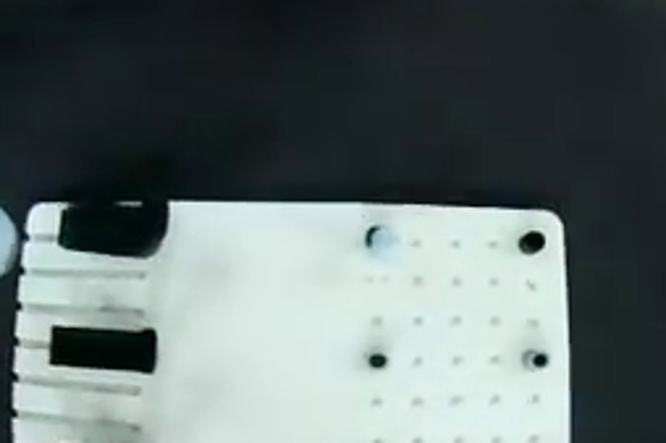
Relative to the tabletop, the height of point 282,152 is 0.00 meters.
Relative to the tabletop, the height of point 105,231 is 0.03 meters.
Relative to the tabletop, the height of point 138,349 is 0.03 meters.
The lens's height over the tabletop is 0.28 meters.
